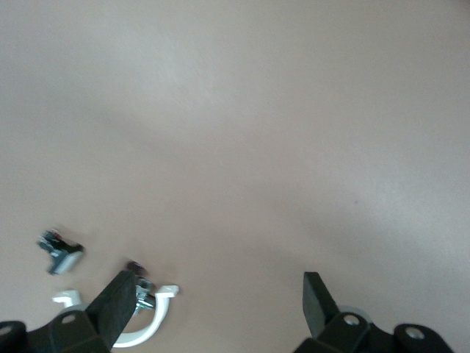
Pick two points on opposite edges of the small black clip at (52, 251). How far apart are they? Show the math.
Real size ≈ 6.4 cm
Edges: (37, 243), (74, 264)
Size in the image = sqrt((74 - 37)^2 + (264 - 243)^2) = 43 px
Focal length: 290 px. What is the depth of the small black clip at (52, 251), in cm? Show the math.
Depth = focal length * real size / size in the image = 290 * 6.4 / 43 = 43.2 cm
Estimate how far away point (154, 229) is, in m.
0.44
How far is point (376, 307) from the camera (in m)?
0.43
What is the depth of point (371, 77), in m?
0.39
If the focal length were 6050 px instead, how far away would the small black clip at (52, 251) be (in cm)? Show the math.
Depth = focal length * real size / size in the image = 6050 * 6.4 / 43 = 900.5 cm
